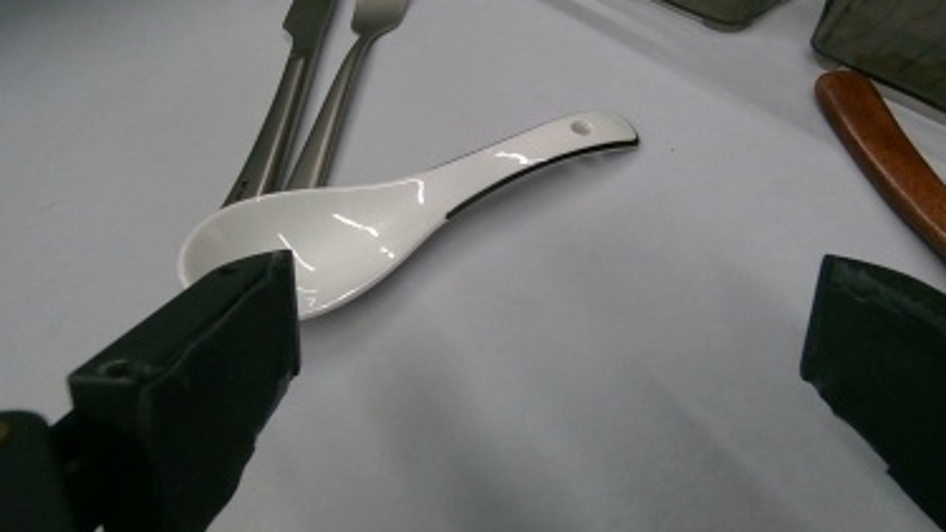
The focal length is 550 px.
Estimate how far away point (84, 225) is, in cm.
18.0
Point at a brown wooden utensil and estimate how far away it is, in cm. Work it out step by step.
Position in the image: (919, 197)
Endpoints: (905, 221), (945, 187)
Span in pixels = √((945 - 905)² + (221 - 187)²) = 52 px
Actual span ≈ 1.4 cm
Distance = focal length × actual span / span in pixels = 550 × 1.4 / 52 = 14.8 cm
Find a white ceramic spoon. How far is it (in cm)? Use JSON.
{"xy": [377, 213], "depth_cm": 15.2}
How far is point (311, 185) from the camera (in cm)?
17.4
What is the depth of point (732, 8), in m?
0.199
